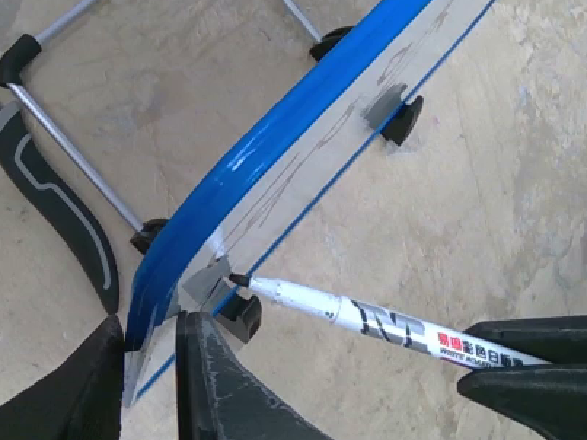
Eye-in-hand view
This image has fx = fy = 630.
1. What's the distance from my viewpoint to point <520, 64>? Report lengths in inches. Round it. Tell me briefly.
The distance between the lens and point <520, 64> is 18 in.
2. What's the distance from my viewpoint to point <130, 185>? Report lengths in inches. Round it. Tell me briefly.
The distance between the lens and point <130, 185> is 12 in.
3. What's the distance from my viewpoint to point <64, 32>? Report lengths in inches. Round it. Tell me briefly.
The distance between the lens and point <64, 32> is 11 in.
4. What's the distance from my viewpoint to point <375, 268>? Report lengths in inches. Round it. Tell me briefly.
The distance between the lens and point <375, 268> is 14 in.
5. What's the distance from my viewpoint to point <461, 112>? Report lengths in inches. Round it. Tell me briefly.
The distance between the lens and point <461, 112> is 16 in.
